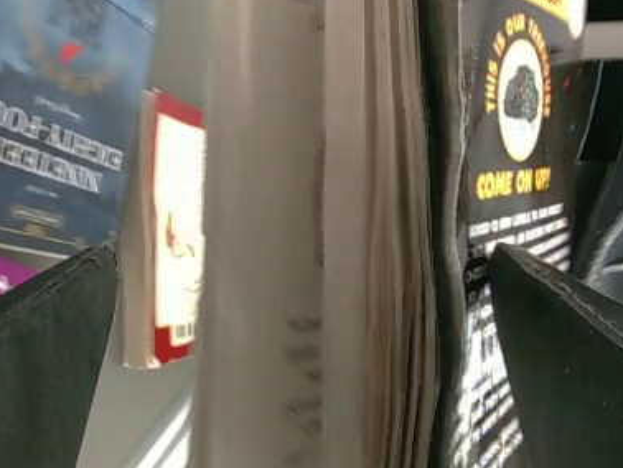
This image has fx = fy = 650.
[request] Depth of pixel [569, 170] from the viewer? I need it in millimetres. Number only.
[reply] 208
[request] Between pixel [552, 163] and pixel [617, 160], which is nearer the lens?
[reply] pixel [552, 163]
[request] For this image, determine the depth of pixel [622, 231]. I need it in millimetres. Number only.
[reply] 243
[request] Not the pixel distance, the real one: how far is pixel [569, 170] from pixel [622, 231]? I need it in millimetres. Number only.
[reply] 52
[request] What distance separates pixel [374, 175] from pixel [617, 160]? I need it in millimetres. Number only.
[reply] 164
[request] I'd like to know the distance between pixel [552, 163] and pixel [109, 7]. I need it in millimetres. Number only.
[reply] 331
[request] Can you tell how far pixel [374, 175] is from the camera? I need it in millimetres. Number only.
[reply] 112
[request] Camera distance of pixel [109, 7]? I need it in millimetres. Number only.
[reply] 414
